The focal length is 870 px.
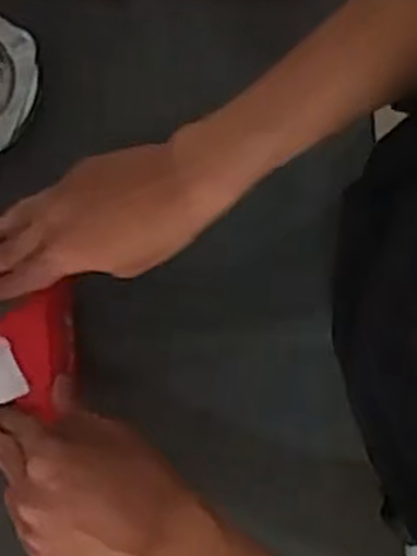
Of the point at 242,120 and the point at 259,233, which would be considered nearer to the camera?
the point at 242,120

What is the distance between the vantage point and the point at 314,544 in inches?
25.90

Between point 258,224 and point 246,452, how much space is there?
7.02 inches

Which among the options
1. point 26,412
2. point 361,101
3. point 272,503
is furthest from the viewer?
point 272,503

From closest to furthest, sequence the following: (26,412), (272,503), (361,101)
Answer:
(361,101)
(26,412)
(272,503)

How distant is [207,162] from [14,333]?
19.1cm

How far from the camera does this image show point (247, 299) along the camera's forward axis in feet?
2.290

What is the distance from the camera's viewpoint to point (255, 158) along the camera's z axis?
0.502m

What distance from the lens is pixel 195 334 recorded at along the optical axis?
2.250 ft

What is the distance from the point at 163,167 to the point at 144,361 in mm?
209

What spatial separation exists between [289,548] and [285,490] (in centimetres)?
4.1

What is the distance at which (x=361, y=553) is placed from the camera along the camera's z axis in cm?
65.3

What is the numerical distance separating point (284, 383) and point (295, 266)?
3.65 inches

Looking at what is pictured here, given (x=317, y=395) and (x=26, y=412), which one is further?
(x=317, y=395)

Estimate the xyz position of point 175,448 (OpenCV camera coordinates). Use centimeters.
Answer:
(-2.4, 12.7, 67.3)

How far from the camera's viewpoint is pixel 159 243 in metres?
0.530

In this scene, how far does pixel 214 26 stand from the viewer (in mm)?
698

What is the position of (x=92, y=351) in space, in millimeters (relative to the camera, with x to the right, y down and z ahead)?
(-88, 55, 682)

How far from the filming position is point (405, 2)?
45.4 centimetres

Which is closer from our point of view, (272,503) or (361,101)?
(361,101)

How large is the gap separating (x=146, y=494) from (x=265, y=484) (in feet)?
0.555

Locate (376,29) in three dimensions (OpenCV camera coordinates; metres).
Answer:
(0.091, -0.136, 0.463)

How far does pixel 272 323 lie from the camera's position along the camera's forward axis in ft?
2.258
